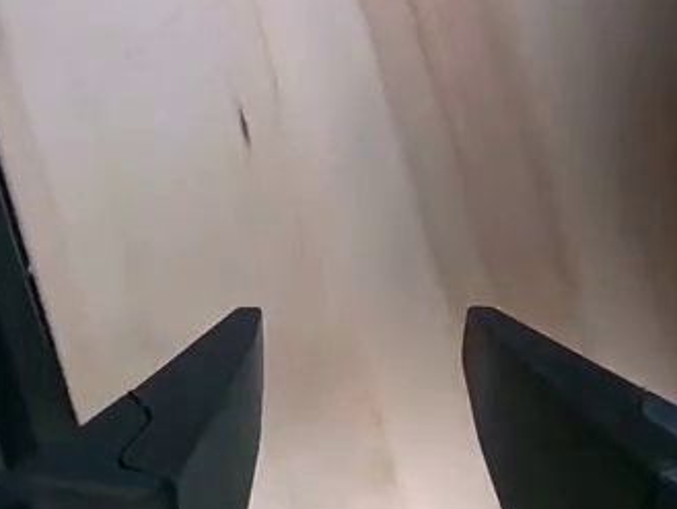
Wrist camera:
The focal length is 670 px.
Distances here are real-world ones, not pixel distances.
Distance between the spot at (581, 126) and the spot at (60, 221) please
Answer: Measured point to point, the spot at (581, 126) and the spot at (60, 221) are 3.8 inches apart.
How far is the spot at (60, 221) from me, looking through this camera?
Answer: By my estimate, the spot at (60, 221) is 4.6 inches from the camera.
Which is nearer to us in this shot, the spot at (260, 349) or the spot at (210, 124)?
Answer: Of the spot at (260, 349) and the spot at (210, 124), nearest the camera position is the spot at (260, 349).
Please tell me the depth of the spot at (91, 124) as seen from the camera.
Answer: The estimated depth of the spot at (91, 124) from the camera is 4.6 inches.
Camera distance of the spot at (581, 126)?
Answer: The depth of the spot at (581, 126) is 5.0 inches.
